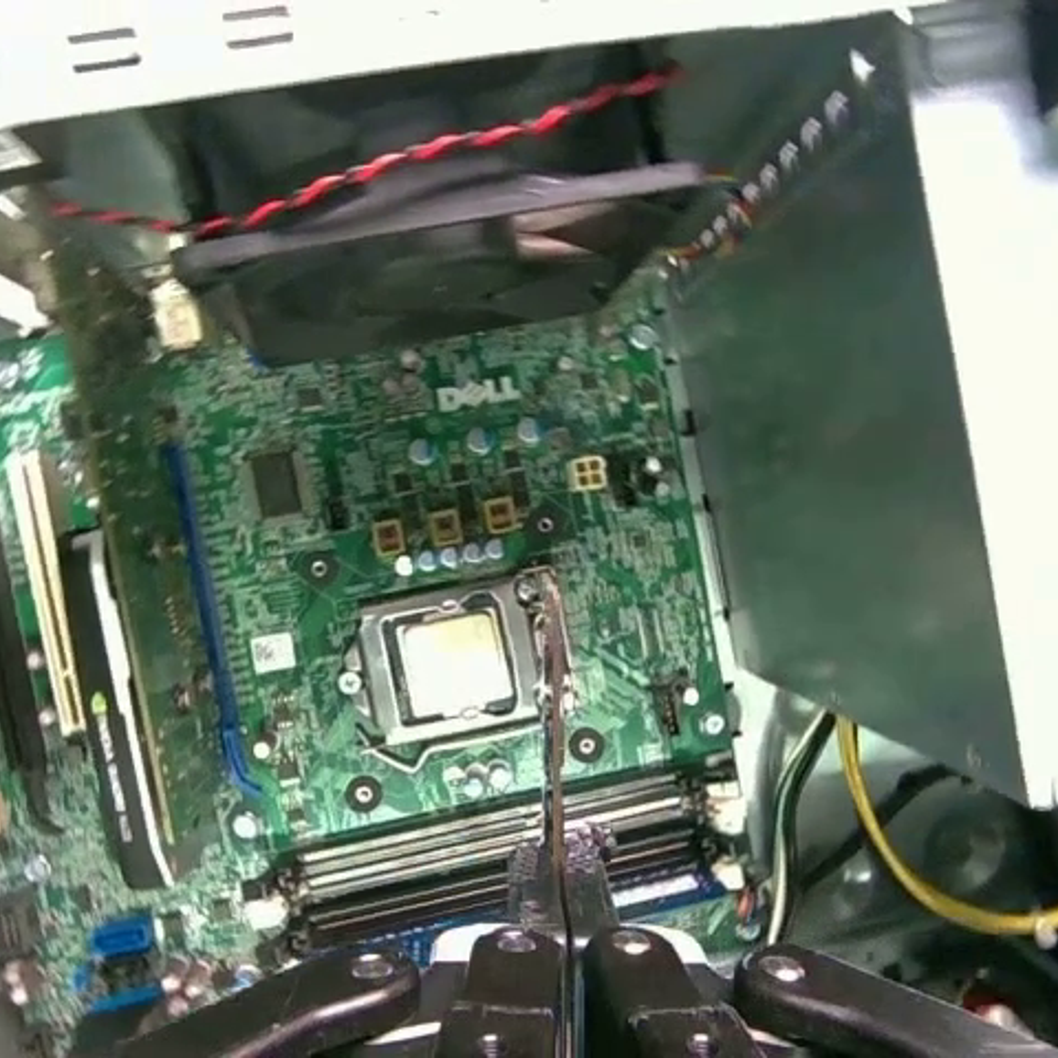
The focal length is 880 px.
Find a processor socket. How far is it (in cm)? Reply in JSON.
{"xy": [444, 660], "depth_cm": 28.3}
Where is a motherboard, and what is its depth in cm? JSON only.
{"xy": [243, 594], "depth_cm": 28.2}
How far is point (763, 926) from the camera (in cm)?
29.7
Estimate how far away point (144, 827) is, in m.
0.211
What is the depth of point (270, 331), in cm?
20.2
